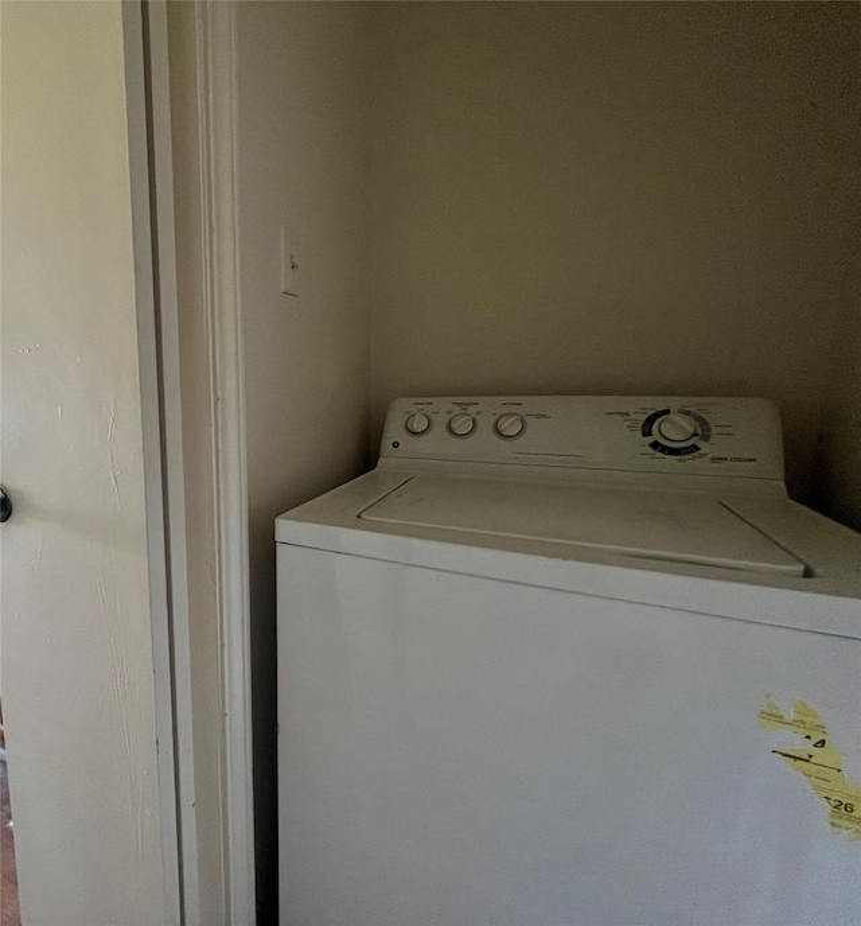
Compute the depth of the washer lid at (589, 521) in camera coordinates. 28.0 in.
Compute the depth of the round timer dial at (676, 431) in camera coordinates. 35.3 in.
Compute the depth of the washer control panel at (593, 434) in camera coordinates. 36.7 in.
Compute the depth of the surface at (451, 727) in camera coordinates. 25.8 in.
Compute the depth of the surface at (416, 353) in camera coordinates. 46.9 in.
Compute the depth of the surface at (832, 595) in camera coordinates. 20.7 in.
